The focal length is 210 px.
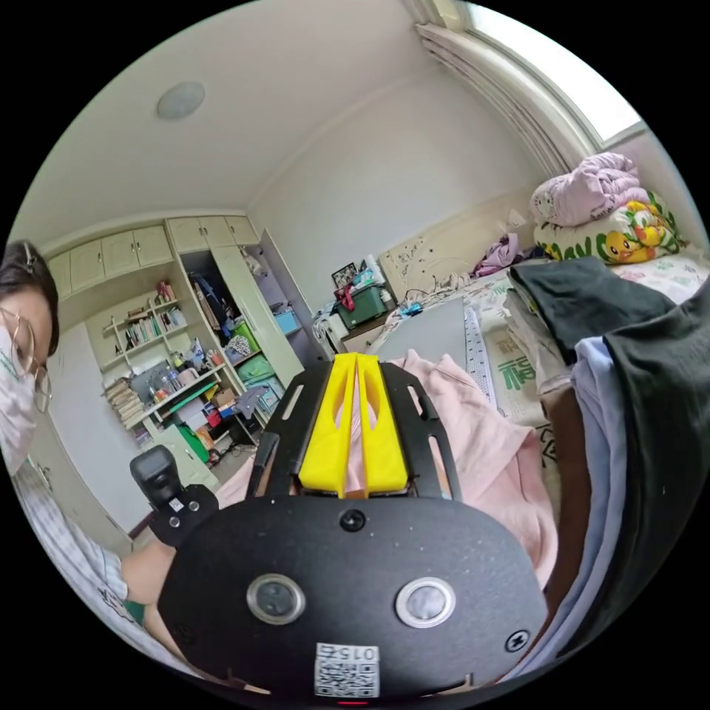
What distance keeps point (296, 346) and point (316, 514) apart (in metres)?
3.20

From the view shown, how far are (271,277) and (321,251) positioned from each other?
3.258 ft

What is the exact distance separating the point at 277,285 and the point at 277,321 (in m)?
0.62

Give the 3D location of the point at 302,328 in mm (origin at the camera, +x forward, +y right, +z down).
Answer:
(3150, -810, -459)

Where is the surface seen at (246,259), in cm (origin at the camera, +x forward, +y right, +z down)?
(264.0, -159.8, -145.7)

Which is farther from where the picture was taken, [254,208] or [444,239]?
[254,208]

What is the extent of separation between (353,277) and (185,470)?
2.79m

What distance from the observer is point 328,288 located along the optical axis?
2.65 meters

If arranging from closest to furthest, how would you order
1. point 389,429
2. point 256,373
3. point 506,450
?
1. point 389,429
2. point 506,450
3. point 256,373

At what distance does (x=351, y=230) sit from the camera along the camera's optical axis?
7.386 feet

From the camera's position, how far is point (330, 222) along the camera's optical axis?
7.586ft

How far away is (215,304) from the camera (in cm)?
214.5

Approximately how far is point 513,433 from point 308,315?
2944 millimetres

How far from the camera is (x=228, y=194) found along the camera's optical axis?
2.15 m

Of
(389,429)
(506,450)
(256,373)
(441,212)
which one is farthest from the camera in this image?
(256,373)

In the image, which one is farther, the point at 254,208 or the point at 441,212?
the point at 254,208

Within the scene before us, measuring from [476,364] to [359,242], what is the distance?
7.468ft

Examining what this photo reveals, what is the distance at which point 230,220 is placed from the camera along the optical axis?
2445mm

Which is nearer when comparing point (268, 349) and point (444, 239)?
point (444, 239)

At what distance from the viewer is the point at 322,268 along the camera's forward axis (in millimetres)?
2592

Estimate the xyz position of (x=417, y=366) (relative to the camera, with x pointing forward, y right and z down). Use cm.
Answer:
(60.0, 18.4, 2.3)

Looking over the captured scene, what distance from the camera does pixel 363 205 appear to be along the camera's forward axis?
6.801 feet

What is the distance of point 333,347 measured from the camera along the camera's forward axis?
2419 mm
